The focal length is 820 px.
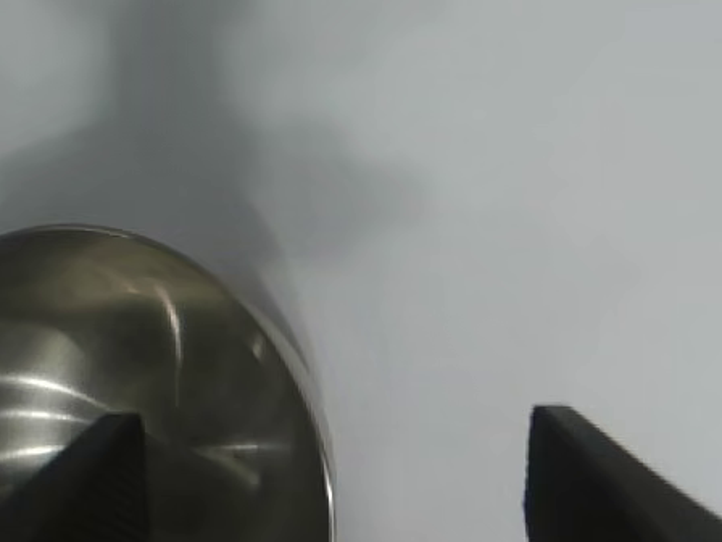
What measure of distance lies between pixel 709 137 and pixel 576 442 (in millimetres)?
281

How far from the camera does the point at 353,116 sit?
380 mm

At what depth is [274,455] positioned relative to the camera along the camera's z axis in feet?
1.240

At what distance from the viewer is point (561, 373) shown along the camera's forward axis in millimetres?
357

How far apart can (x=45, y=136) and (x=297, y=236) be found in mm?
143

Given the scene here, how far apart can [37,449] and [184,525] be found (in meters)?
0.082

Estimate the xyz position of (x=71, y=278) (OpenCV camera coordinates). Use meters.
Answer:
(-0.124, 0.003, 0.350)

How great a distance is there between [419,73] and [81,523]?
12.27 inches

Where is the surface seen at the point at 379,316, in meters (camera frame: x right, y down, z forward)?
(0.008, 0.021, 0.374)

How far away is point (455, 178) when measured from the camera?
0.370 metres

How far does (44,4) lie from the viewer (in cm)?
41.5

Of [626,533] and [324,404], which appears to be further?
[324,404]

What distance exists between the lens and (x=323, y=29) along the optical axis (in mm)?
385

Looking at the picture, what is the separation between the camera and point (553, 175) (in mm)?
361

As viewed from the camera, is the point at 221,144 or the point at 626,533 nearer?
the point at 626,533

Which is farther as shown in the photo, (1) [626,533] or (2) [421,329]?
(2) [421,329]

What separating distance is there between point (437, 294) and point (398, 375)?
0.040 meters

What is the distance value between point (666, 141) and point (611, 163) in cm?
2.3

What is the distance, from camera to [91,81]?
1.339 ft

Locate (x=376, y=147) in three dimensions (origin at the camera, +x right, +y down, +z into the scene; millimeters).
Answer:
(7, -56, 377)

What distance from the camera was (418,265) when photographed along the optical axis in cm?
37.2
